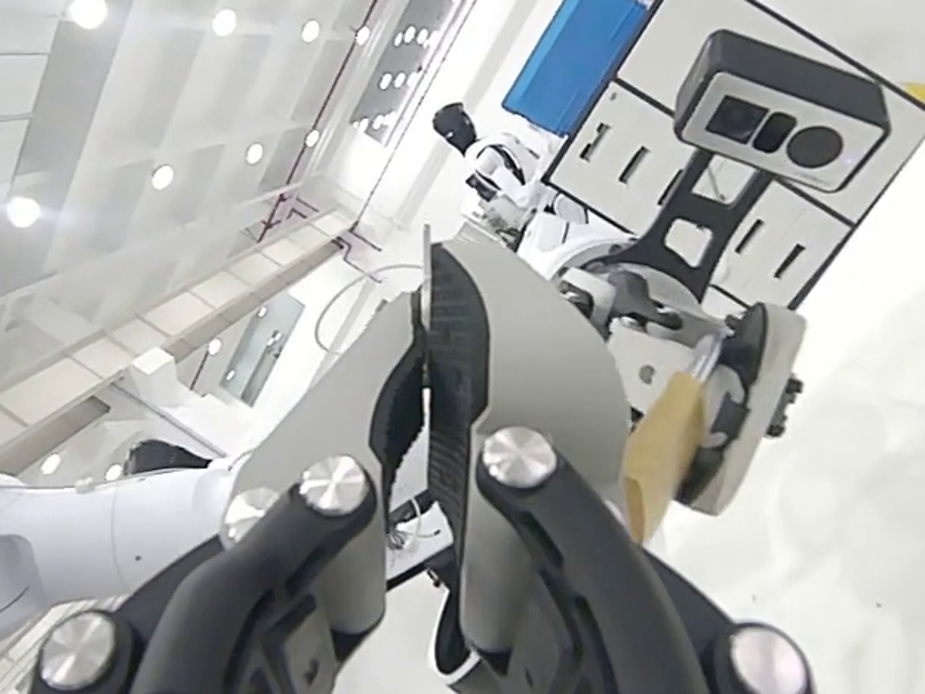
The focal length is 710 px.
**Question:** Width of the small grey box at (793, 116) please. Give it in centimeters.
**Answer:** The real-world width of the small grey box at (793, 116) is close to 4.1 centimeters.

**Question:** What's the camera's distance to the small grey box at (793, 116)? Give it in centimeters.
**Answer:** The small grey box at (793, 116) is at a depth of 24.7 centimeters.

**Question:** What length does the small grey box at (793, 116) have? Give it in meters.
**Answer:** In real life, the small grey box at (793, 116) is about 0.068 meters long.

